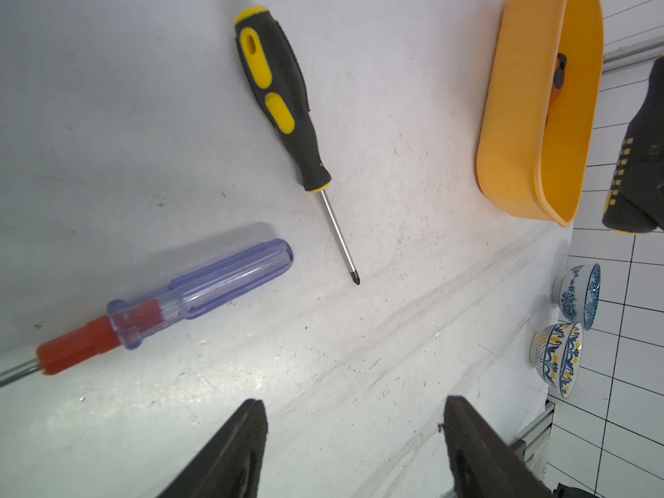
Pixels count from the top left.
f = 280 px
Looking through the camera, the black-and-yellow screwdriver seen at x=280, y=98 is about 5 inches away.
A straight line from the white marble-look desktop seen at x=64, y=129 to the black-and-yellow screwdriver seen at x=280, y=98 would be 3 inches long.
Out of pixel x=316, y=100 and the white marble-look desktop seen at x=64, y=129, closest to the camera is the white marble-look desktop seen at x=64, y=129.
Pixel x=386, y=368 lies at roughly 10 inches from the camera.
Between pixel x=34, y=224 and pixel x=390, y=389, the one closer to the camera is pixel x=34, y=224.
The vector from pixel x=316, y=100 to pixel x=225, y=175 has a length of 3 inches.
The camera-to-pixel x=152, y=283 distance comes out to 5 inches.
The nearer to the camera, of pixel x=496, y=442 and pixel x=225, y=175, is pixel x=496, y=442.
